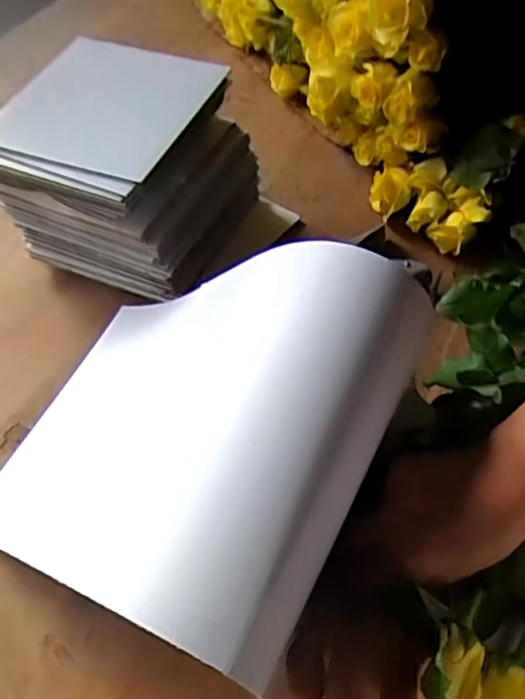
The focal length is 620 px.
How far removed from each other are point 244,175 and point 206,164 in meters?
0.046

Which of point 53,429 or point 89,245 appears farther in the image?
point 89,245

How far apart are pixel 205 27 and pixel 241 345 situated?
655mm

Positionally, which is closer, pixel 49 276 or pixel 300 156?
pixel 49 276

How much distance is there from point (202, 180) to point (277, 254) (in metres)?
0.218

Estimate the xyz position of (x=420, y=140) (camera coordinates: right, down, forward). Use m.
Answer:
(0.148, -0.195, 0.570)

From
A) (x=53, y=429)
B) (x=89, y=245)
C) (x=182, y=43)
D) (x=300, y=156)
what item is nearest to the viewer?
(x=53, y=429)

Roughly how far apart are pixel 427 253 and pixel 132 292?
27.3 cm

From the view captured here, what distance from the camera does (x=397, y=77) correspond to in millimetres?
564

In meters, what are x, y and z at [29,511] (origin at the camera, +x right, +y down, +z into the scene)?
(-0.149, 0.104, 0.412)

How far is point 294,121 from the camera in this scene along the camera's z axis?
0.702 metres

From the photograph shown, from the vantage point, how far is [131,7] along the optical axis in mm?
884

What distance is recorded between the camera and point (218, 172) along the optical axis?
1.877 feet

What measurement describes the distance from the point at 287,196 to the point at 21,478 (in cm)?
37.5

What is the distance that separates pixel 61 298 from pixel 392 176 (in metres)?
0.334

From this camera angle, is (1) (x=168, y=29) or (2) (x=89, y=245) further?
(1) (x=168, y=29)

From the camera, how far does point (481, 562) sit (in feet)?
1.029

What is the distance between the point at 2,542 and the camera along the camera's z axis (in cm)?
40.5

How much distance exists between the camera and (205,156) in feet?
1.828

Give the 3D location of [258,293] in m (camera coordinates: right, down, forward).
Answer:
(-0.002, -0.034, 0.375)

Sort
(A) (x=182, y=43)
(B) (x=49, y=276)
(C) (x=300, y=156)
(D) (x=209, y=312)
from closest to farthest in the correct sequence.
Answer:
(D) (x=209, y=312) → (B) (x=49, y=276) → (C) (x=300, y=156) → (A) (x=182, y=43)

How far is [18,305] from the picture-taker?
57.3 cm

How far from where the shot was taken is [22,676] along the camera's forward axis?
40.4 cm
